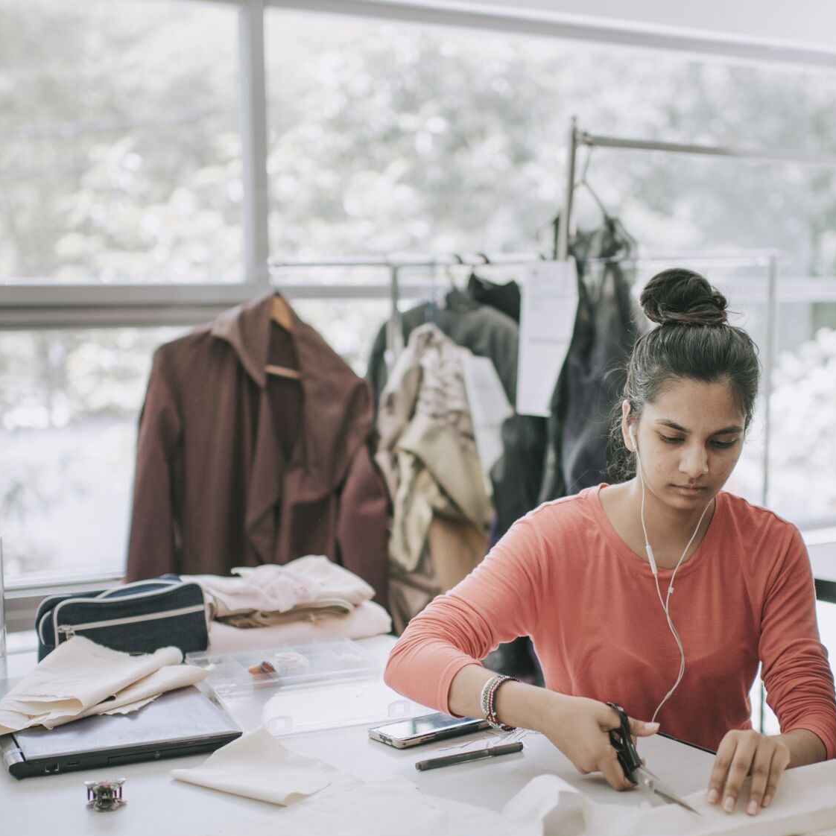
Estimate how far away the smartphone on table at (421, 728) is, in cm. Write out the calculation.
Edges: (380, 743), (483, 719)
Actual size across the view ≈ 13.2 cm
Apparent size = √((483 - 380)² + (743 - 719)²) = 106 px
Focal length ≈ 1170 px
Distance from the camera = focal length · actual size / apparent size = 1170 · 13.2 / 106 = 145.7 cm
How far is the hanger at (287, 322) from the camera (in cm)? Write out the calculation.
Edges: (283, 297), (278, 376)
Actual size across the view ≈ 19.9 cm
Apparent size = √((283 - 278)² + (376 - 297)²) = 79 px
Distance from the camera = focal length · actual size / apparent size = 1170 · 19.9 / 79 = 294.7 cm
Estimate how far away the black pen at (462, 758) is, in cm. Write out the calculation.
Edges: (415, 766), (523, 746)
Actual size across the view ≈ 13.1 cm
Apparent size = √((523 - 415)² + (766 - 746)²) = 110 px
Distance from the camera = focal length · actual size / apparent size = 1170 · 13.1 / 110 = 139.3 cm
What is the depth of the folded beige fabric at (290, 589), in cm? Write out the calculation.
Edges: (181, 576), (374, 594)
Actual size across the view ≈ 33.9 cm
Apparent size = √((374 - 181)² + (594 - 576)²) = 194 px
Distance from the camera = focal length · actual size / apparent size = 1170 · 33.9 / 194 = 204.4 cm
